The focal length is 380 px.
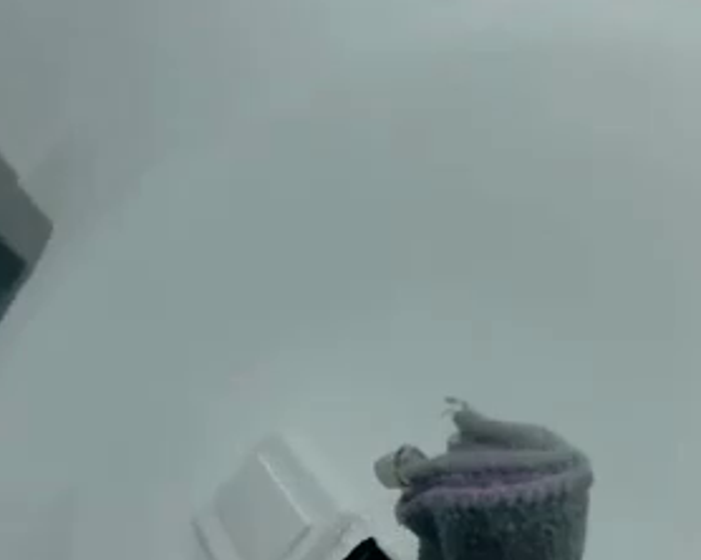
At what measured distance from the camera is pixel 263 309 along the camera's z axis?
313mm

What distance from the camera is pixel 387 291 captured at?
260 millimetres

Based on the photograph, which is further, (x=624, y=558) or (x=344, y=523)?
(x=344, y=523)

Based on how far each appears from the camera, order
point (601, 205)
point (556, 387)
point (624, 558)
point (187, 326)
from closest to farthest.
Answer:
1. point (624, 558)
2. point (556, 387)
3. point (601, 205)
4. point (187, 326)

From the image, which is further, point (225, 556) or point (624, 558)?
point (225, 556)

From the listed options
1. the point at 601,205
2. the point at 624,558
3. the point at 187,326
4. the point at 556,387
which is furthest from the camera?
the point at 187,326

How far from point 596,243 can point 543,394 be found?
11.1 cm

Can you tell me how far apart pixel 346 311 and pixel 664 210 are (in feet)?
0.749

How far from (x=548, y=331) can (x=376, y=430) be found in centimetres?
10.8

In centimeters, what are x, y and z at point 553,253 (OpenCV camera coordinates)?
(12.2, -2.2, 21.8)

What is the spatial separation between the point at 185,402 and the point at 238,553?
12.4 centimetres

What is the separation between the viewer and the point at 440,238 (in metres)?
0.272

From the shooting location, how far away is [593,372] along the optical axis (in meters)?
0.160

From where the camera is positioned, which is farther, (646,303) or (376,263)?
(376,263)

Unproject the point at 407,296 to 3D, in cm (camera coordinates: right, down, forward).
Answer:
(3.5, 1.0, 24.9)

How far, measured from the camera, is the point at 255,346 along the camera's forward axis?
28.7 cm

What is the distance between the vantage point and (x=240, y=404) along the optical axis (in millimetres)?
253

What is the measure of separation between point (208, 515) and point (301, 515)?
2.69 inches

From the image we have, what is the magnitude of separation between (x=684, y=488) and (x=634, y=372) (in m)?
0.065

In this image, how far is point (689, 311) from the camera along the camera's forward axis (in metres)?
0.154

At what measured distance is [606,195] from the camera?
23.3 cm

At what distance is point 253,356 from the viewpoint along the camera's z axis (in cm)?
28.0

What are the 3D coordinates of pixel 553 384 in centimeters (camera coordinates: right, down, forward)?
(9.9, 5.0, 16.7)
